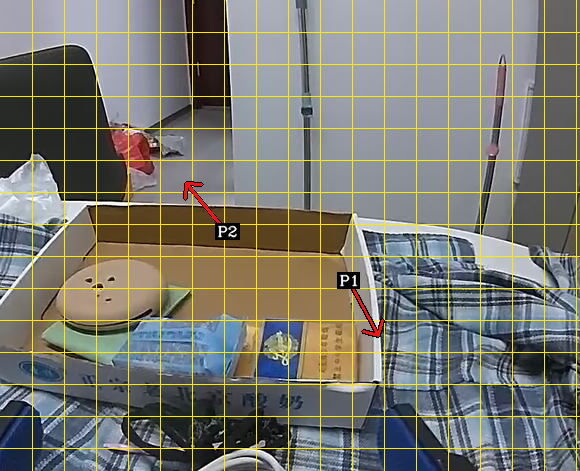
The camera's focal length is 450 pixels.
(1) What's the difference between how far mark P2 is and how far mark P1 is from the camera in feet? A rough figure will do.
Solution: 8 feet
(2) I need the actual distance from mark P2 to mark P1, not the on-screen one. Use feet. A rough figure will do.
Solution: 8 feet
